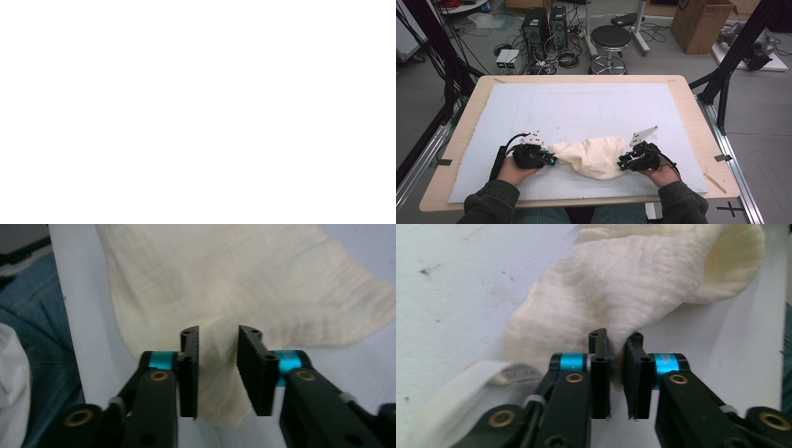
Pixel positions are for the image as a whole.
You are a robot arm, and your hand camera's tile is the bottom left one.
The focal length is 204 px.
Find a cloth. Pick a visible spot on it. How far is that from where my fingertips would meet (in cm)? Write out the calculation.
Where the fingertips would meet: at (213, 347), depth ~ 11.2 cm
Cloth: at (262, 280), depth ~ 12.8 cm
Forward = object depth - fingertip depth = 12.8 - 11.2 = 1.6 cm
Right of the fingertips ~ 3.2 cm
Down from the fingertips ~ -4.2 cm
Total distance = sqrt(forward**2 + right**2 + down**2) = sqrt(1.6**2 + 3.2**2 + (-4.2)**2) = 5.5 cm
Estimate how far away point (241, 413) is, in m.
0.103
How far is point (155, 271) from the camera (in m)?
0.150
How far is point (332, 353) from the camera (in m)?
0.120
